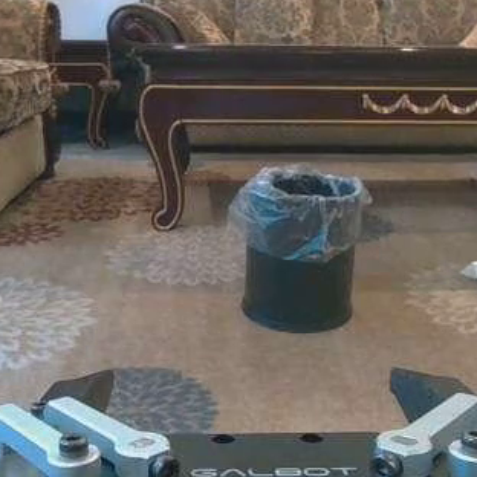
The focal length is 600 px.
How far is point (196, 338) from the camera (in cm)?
112.6
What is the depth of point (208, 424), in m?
0.879
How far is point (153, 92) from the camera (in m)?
1.620
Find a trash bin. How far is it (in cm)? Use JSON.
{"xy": [297, 213], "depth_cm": 107.7}
